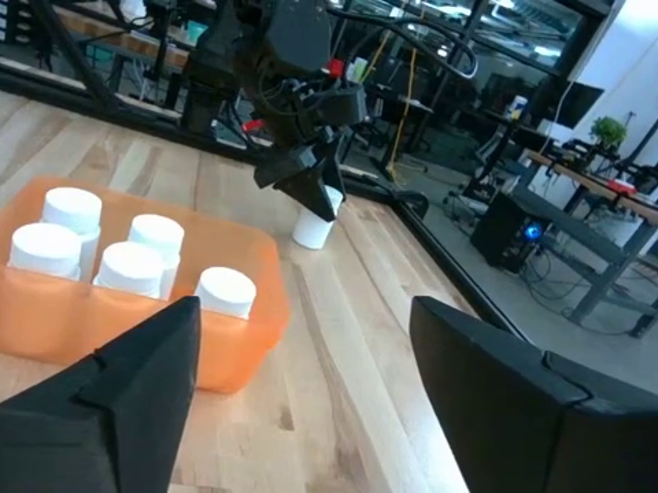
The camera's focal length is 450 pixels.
how far till the fingertips are even with the orange basket at <135, 296>
0.119 m
am I lined up on the orange basket at <135, 296> to within 0.05 m
no
